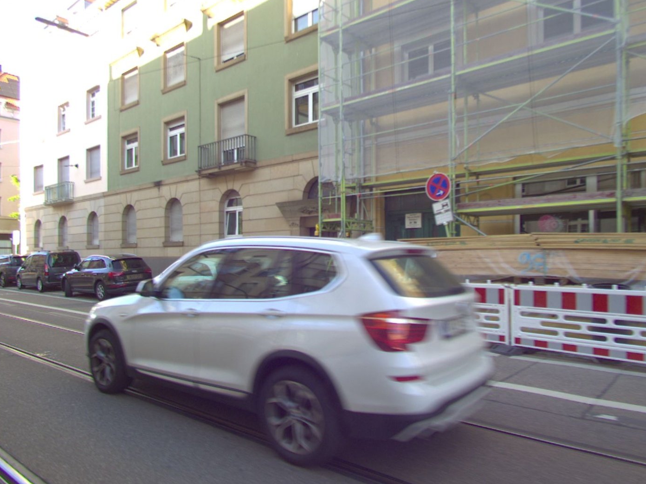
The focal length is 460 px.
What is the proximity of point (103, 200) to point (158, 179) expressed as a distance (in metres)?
5.20

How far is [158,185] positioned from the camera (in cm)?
2092

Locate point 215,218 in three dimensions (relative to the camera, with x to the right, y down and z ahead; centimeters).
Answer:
(-434, -91, 1840)

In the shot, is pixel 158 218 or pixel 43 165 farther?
pixel 43 165

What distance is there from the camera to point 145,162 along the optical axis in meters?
21.9

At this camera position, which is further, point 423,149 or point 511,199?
point 423,149

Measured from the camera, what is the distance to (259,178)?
16.9 m

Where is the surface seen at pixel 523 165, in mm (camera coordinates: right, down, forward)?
(4770, -1778, 11326)

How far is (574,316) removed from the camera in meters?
6.84

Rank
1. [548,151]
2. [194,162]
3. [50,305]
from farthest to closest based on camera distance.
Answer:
1. [194,162]
2. [50,305]
3. [548,151]

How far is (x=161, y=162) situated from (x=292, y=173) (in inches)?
322

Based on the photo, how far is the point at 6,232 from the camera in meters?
43.8

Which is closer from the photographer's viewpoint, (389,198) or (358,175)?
(389,198)

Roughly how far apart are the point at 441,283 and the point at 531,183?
31.4 ft

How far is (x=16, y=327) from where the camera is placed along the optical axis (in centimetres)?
1013

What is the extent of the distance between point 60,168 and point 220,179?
16031 millimetres

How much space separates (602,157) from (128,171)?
21117 millimetres

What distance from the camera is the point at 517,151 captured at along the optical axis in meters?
11.4

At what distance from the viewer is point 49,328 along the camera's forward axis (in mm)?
10066

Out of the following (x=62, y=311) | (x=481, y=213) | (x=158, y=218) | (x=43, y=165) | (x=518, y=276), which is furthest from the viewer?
(x=43, y=165)

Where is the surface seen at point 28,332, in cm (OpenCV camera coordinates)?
(-631, 188, 955)

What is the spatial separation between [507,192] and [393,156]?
336cm

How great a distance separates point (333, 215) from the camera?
1447cm
